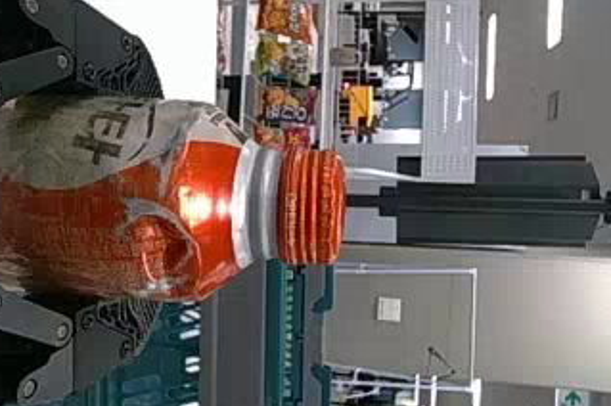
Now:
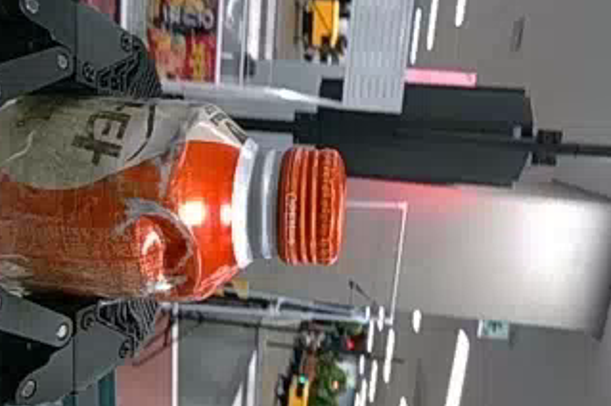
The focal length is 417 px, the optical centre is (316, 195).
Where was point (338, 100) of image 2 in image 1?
[416, 175]
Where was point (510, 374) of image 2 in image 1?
out of view
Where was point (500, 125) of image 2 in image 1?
[568, 189]
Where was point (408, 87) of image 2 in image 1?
[480, 160]
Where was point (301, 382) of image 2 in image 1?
out of view
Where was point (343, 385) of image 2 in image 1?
out of view
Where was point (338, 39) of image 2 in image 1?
[373, 119]
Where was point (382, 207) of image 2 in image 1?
[453, 273]
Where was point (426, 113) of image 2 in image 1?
[497, 183]
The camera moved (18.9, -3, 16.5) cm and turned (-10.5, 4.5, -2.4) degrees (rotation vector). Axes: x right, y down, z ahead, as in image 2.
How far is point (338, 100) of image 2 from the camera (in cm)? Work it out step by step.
Same point in image 1: (416, 175)
Lens distortion: small
Corrected for the turn = (416, 175) rotated by (10.5, -4.5, 2.4) degrees = (386, 101)
Parallax in x = 386 - 338 = 48 px
Pixels from centre = 386 - 316 = 70 px
Depth = (focal length × move right - pixels from centre × move ahead) / parallax = (417 × 18.9 - 70 × 16.5) / 48 = (7881.3 - 1155) / 48 = 6726.3 / 48 = 140.1 cm
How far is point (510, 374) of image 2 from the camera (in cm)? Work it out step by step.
Same point in image 1: out of view, so can't triangulate
Depth by eye ≈ 312.7 cm
